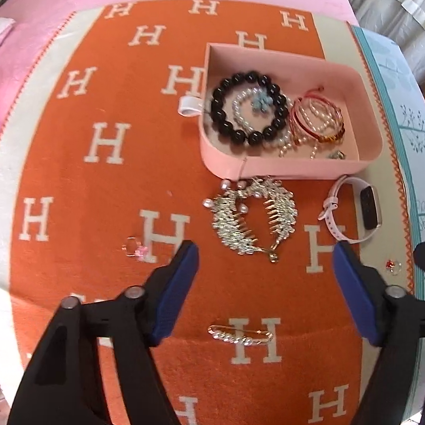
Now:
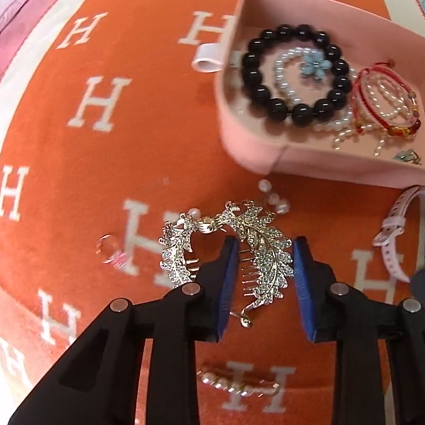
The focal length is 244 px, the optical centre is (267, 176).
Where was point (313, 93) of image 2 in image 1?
[262, 122]
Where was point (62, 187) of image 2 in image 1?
[87, 208]
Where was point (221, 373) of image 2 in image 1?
[227, 329]
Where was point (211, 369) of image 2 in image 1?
[218, 326]
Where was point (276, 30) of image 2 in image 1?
[232, 78]
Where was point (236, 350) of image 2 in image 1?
[234, 307]
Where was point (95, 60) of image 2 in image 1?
[97, 109]
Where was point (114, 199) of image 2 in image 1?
[132, 211]
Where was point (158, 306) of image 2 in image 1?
on the gripper
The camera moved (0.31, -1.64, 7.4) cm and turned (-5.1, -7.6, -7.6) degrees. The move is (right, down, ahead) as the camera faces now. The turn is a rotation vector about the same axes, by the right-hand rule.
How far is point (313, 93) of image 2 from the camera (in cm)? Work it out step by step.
Same point in image 1: (262, 122)
Lens distortion: too large to triangulate
Estimated depth ≈ 17.1 cm
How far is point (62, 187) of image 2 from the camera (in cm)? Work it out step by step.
Same point in image 1: (87, 208)
Lens distortion: too large to triangulate
Estimated depth ≈ 12.9 cm
